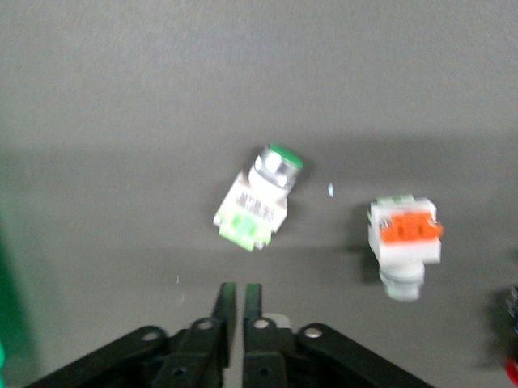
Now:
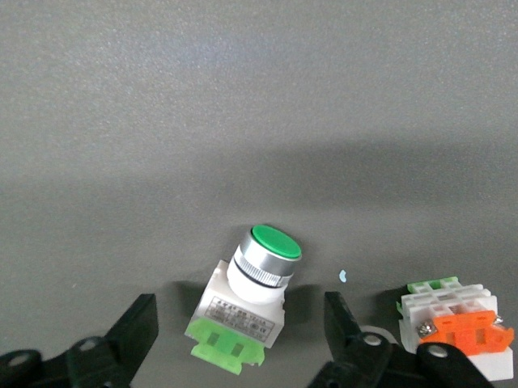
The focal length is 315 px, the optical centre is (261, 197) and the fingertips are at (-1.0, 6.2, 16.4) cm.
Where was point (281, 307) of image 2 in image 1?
[285, 204]
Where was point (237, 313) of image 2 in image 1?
[255, 204]
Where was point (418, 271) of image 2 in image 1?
[386, 189]
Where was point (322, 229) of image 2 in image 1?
[319, 154]
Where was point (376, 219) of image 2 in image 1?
[359, 149]
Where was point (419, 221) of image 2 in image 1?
[391, 154]
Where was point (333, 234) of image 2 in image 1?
[327, 157]
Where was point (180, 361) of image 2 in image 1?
[208, 245]
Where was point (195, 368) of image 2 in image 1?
[218, 251]
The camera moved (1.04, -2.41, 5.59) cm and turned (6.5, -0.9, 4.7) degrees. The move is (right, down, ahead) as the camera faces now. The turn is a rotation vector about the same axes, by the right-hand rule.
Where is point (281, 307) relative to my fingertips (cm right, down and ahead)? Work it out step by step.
In image 1: (285, 204)
Lens distortion: small
Corrected for the turn = (285, 204) rotated by (-6.5, 0.9, -4.7) degrees = (292, 238)
Parallax in y = 238 - 307 = -69 px
Pixels from centre = 238 - 197 = 41 px
Depth = (focal length * move down - pixels from centre * move ahead) / parallax = (315 * (-2.41) - 41 * 5.59) / (-69) = (-759.15 - 229.19) / (-69) = -988.34 / (-69) = 14.3 cm
Right of the camera = (x - centre x) * depth / focal length = (281 - 261) * 14.3 / 315 = 0.9 cm
Down from the camera = (y - centre y) * depth / focal length = (307 - 197) * 14.3 / 315 = 5.0 cm
Offset = (right, down, depth) - fingertips = (0.9, 5.0, 14.3) - (-1.0, 6.2, 16.4) = (1.9, -1.2, -2.1) cm
Between the fingers? maybe
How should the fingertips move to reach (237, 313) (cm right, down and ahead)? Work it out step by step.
In image 1: (255, 204)
Lens distortion: small
Corrected for the turn = (255, 204) rotated by (-6.5, 0.9, -4.7) degrees = (262, 240)
Parallax in y = 240 - 313 = -73 px
Pixels from centre = 240 - 197 = 43 px
Depth = (focal length * move down - pixels from centre * move ahead) / parallax = (315 * (-2.41) - 43 * 5.59) / (-73) = (-759.15 - 240.37) / (-73) = -999.52 / (-73) = 13.7 cm
Right of the camera = (x - centre x) * depth / focal length = (237 - 261) * 13.7 / 315 = -1.0 cm
Down from the camera = (y - centre y) * depth / focal length = (313 - 197) * 13.7 / 315 = 5.0 cm
Offset = (right, down, depth) - fingertips = (-1.0, 5.0, 13.7) - (-1.0, 6.2, 16.4) = (0.0, -1.2, -2.7) cm
Between the fingers? maybe
